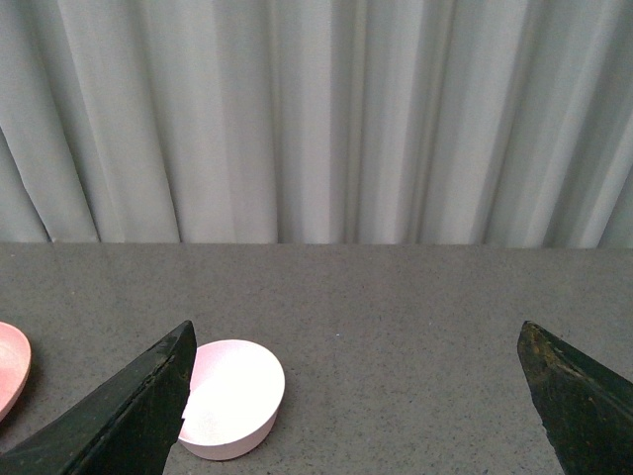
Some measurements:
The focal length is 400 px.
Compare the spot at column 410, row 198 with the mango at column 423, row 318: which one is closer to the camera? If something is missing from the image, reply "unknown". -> unknown
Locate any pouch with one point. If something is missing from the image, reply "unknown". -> unknown
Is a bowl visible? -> yes
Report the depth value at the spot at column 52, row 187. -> 25.1 in
